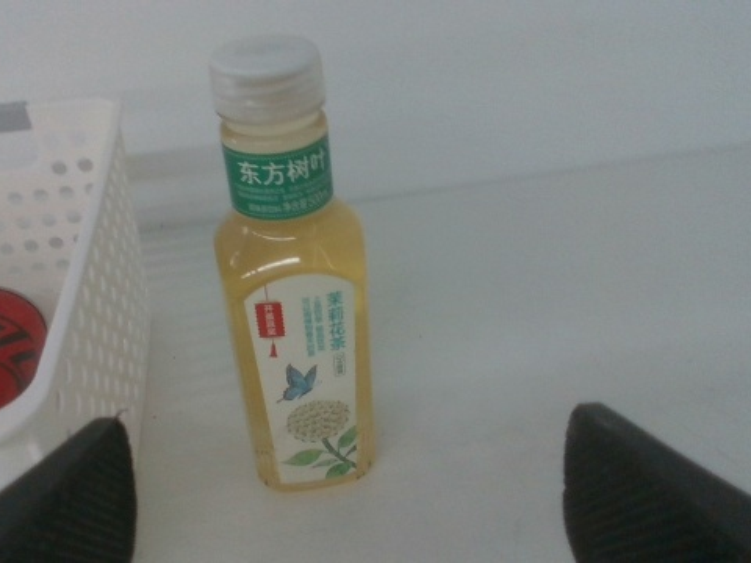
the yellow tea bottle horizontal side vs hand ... left
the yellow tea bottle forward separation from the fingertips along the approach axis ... 15.5 cm
